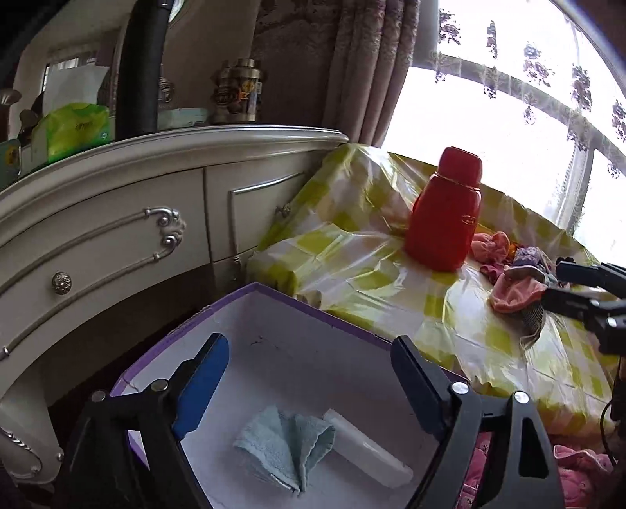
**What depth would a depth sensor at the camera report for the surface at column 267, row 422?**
232 mm

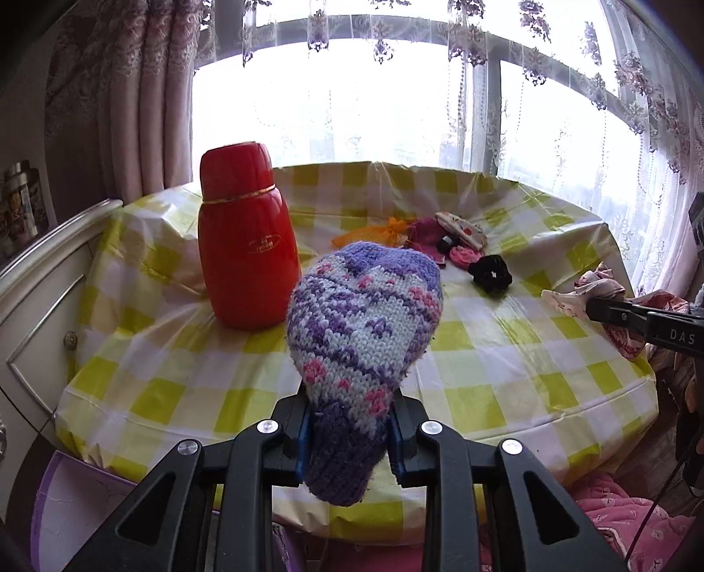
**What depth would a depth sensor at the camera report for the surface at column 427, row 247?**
526 mm

